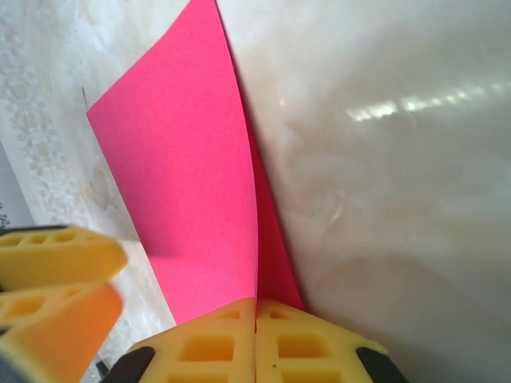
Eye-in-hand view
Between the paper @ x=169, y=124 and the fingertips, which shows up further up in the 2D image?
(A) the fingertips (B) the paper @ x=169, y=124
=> B
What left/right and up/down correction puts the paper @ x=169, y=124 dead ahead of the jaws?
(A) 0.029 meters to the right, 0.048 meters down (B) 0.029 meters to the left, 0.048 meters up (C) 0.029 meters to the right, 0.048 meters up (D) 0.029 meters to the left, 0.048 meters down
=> B
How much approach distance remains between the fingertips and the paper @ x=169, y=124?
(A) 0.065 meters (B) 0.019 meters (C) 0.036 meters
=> C
